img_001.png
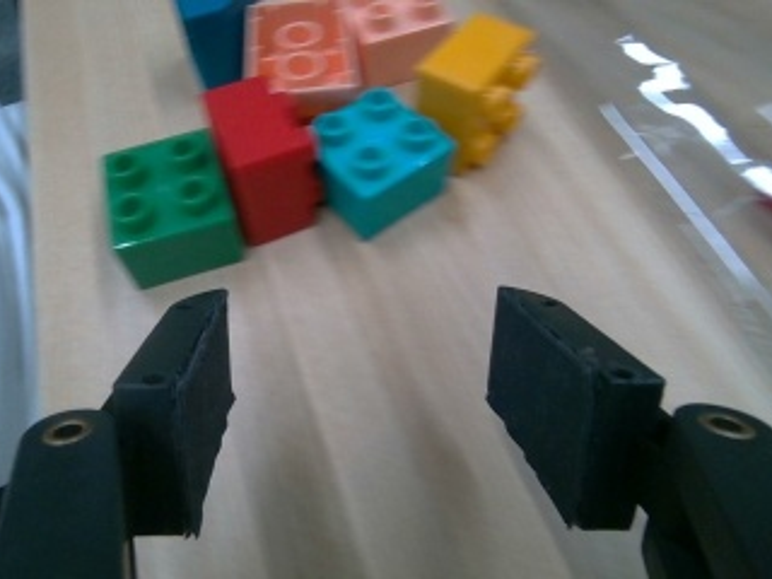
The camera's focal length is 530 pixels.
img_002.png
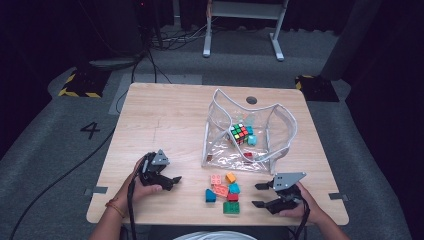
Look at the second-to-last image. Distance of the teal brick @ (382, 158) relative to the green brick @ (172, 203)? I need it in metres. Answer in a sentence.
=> Measured in 3D, the distance from the green brick @ (172, 203) to the teal brick @ (382, 158) is 0.056 m.
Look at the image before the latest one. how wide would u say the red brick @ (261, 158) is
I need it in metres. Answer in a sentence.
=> From the image, the width of the red brick @ (261, 158) is estimated at 0.023 m.
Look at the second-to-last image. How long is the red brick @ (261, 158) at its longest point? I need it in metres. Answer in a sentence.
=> The true length of the red brick @ (261, 158), not its pixel size, is 0.043 m.
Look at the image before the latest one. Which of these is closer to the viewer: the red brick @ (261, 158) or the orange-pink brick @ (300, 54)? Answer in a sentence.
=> Measured from the camera, the closer of the red brick @ (261, 158) and the orange-pink brick @ (300, 54) is the red brick.
